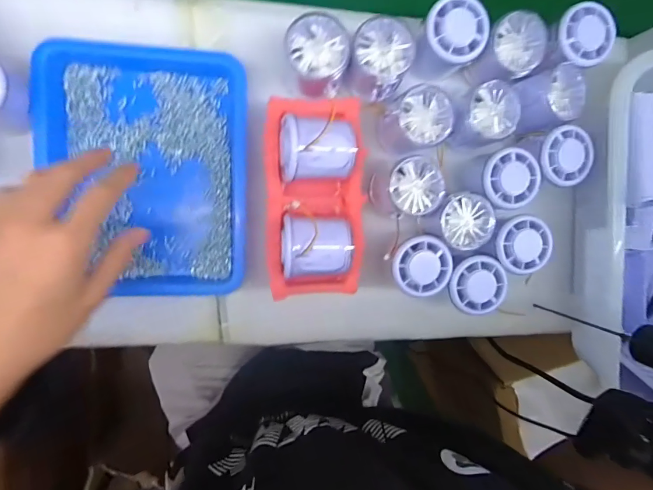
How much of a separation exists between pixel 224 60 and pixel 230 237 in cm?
16.0

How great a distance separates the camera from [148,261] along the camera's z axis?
374mm

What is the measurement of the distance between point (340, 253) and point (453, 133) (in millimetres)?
177

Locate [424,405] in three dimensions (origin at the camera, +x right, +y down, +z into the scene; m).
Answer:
(0.274, 0.449, 1.094)

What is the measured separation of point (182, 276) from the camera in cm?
37.9

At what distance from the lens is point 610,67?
0.352 meters

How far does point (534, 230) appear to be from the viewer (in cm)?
37.2

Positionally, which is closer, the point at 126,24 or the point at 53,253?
the point at 53,253

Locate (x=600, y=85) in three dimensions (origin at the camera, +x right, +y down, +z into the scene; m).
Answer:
(0.254, -0.148, 0.361)

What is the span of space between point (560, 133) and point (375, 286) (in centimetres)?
23.6

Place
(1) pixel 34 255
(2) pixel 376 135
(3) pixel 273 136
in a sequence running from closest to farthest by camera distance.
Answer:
(1) pixel 34 255
(3) pixel 273 136
(2) pixel 376 135

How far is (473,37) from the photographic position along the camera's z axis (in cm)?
35.0

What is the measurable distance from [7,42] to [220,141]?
191 mm

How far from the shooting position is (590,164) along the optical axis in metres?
0.376

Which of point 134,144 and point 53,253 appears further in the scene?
point 134,144

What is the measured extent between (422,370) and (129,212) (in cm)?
93.3

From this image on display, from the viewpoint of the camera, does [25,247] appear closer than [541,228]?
Yes

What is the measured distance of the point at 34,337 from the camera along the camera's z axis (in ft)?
0.823

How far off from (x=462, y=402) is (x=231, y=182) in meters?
0.921

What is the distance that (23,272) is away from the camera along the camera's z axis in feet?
0.769

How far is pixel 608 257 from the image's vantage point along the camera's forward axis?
368 millimetres

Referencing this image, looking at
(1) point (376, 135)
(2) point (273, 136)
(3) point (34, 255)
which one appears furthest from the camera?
(1) point (376, 135)

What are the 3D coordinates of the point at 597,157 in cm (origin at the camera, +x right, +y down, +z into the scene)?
(25.6, -8.3, 36.8)
